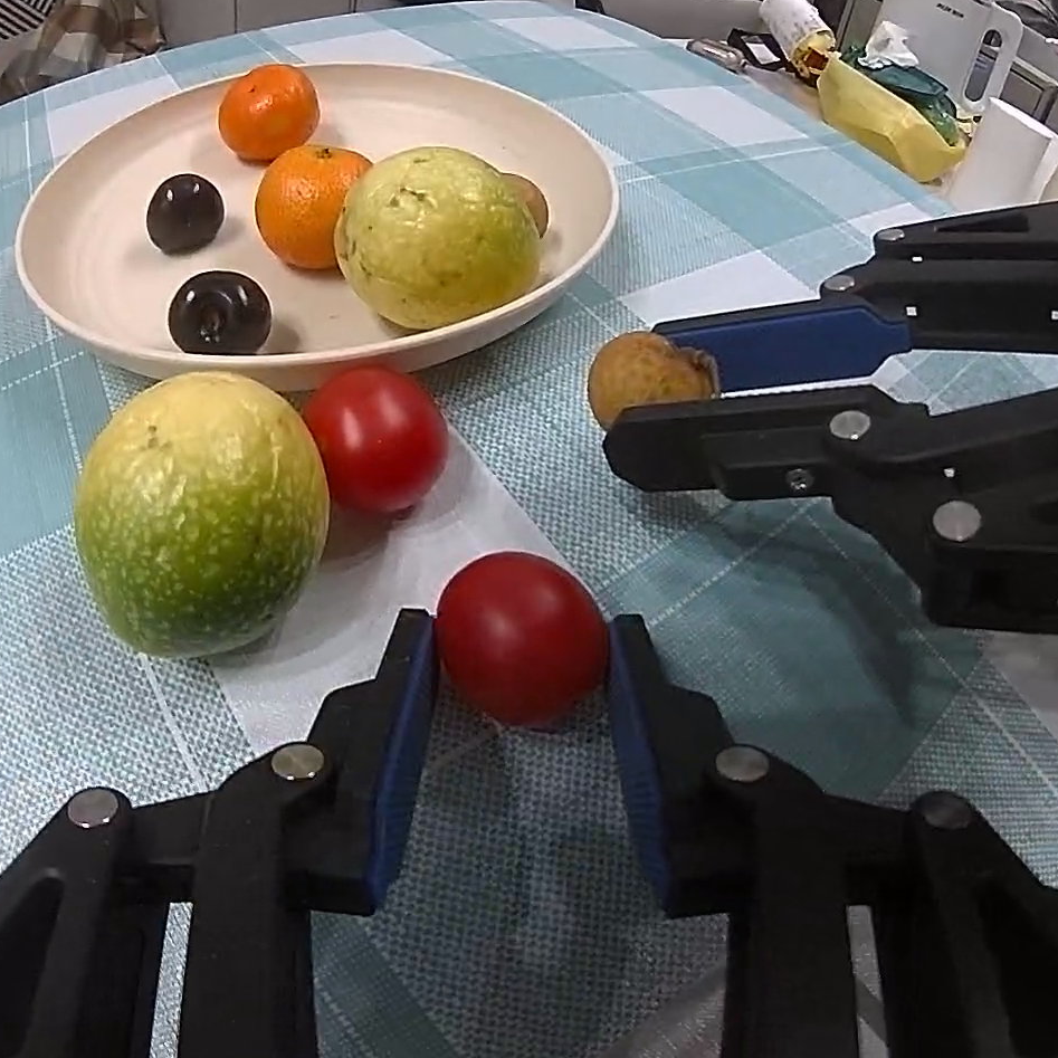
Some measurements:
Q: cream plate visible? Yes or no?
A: yes
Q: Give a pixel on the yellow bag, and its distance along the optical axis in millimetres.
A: [886, 111], 526 mm
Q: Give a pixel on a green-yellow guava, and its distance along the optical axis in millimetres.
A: [199, 513], 97 mm
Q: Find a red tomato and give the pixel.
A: [523, 653]
